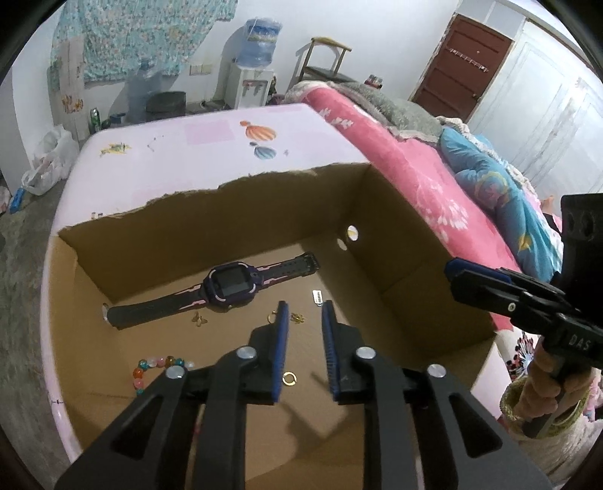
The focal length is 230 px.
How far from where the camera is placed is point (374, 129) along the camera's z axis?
0.481 m

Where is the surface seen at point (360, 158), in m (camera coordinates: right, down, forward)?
(0.115, -0.193, 0.429)

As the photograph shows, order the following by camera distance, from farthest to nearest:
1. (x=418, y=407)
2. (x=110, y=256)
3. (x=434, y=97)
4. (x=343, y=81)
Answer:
(x=434, y=97) > (x=343, y=81) > (x=110, y=256) > (x=418, y=407)

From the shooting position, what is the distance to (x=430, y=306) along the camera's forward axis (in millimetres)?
208

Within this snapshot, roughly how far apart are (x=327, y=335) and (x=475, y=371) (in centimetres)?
14.1

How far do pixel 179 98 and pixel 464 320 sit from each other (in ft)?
5.301

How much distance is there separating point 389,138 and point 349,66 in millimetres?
1797

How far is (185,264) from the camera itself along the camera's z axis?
0.198 meters

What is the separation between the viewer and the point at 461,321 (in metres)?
0.179

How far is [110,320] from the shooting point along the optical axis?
15.2 cm

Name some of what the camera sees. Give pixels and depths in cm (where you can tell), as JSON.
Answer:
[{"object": "bead bracelet", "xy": [159, 363]}, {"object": "purple smartwatch", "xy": [230, 282], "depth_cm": 21.4}, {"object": "open cardboard box", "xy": [233, 225], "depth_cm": 19.7}, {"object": "pink bed sheet", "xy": [402, 169], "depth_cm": 41.8}, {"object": "small gold ring", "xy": [289, 378]}]

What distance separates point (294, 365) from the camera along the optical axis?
0.199 m

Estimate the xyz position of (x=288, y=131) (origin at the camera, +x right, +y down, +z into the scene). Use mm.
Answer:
(-30, -254, 432)

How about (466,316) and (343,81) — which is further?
(343,81)

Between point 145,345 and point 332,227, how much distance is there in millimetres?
255

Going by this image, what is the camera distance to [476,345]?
0.532 ft

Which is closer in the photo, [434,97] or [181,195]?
[181,195]

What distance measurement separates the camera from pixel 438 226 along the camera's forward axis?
0.363 meters
